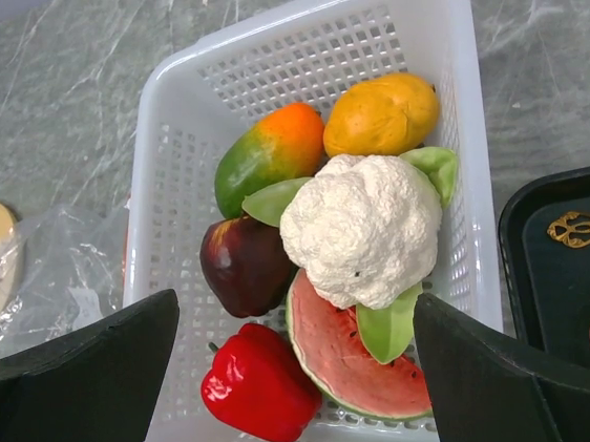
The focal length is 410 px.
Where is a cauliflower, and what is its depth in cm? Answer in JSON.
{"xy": [360, 225], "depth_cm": 25.7}
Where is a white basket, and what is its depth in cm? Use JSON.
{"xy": [307, 49], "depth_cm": 31.4}
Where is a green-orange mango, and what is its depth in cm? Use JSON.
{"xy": [281, 149], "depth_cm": 33.2}
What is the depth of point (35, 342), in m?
0.538
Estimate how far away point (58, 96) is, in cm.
60.0
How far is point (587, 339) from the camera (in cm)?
26.9
